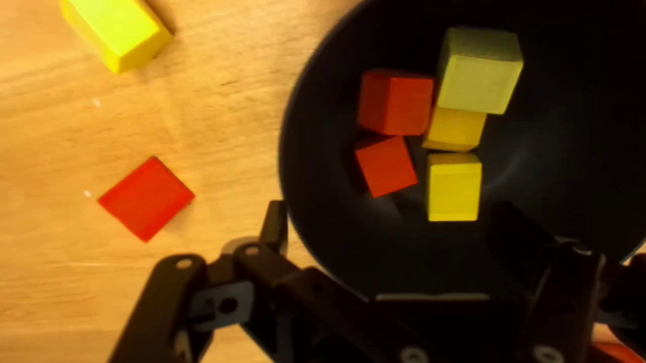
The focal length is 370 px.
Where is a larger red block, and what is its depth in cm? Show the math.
Pixel: (396, 103)
Edge pixels: (359, 97), (432, 109)
Apparent size = √((432 - 359)² + (109 - 97)²) = 74 px
True size ≈ 3.7 cm
Distance from the camera = focal length · true size / apparent size = 370 · 3.7 / 74 = 18.5 cm
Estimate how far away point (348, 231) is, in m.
0.217
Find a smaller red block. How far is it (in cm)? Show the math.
Pixel: (387, 167)
Edge pixels: (363, 175), (410, 158)
Apparent size = √((410 - 363)² + (175 - 158)²) = 50 px
True size ≈ 2.7 cm
Distance from the camera = focal length · true size / apparent size = 370 · 2.7 / 50 = 20.0 cm
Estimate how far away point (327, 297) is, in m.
0.086
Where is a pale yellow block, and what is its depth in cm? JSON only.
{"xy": [479, 83], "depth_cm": 17.1}
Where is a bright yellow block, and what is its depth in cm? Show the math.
Pixel: (453, 191)
Edge pixels: (454, 153), (454, 221)
Apparent size = 221 - 153 = 68 px
True size ≈ 3.8 cm
Distance from the camera = focal length · true size / apparent size = 370 · 3.8 / 68 = 20.7 cm
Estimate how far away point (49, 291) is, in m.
0.324
